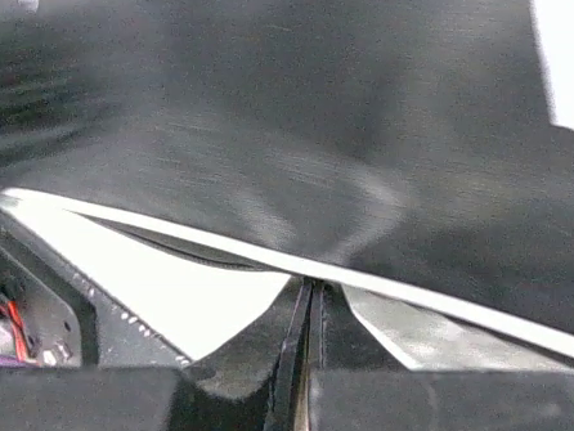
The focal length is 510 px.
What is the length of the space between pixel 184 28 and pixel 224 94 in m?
0.024

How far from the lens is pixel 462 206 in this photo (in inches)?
4.45

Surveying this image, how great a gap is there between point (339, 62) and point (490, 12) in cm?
3.8

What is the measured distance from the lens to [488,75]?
10.5 centimetres

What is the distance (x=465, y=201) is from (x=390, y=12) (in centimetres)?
4.7

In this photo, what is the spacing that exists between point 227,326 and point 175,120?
0.081 m

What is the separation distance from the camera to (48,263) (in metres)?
0.277

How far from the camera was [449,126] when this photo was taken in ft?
0.368

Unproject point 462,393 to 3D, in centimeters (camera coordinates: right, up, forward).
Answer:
(1.1, -1.1, 3.2)

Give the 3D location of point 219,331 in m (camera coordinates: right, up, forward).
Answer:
(-0.026, -0.045, 0.200)

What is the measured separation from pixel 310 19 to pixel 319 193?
0.044 m

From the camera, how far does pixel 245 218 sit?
14.6cm

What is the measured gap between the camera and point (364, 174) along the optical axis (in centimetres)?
12.8

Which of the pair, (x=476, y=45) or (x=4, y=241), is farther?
(x=4, y=241)

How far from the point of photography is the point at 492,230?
110mm

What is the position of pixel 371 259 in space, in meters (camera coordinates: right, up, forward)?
(0.022, -0.011, 0.131)

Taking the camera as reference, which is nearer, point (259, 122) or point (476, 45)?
point (476, 45)

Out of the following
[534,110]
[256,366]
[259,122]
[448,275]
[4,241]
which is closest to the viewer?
[256,366]

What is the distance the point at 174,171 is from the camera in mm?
158

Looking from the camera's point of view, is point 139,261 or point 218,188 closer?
point 218,188

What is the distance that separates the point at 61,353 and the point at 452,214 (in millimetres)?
246

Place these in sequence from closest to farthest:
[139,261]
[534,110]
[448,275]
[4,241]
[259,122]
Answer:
[534,110]
[448,275]
[259,122]
[139,261]
[4,241]

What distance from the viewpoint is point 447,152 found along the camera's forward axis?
113 mm
